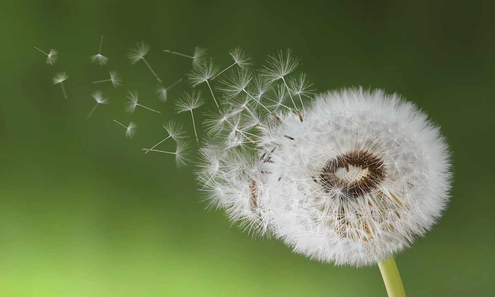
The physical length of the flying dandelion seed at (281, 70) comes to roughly 1.8 centimetres.
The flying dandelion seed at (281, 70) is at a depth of 7.9 centimetres.
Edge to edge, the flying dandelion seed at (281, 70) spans 0.9 centimetres.
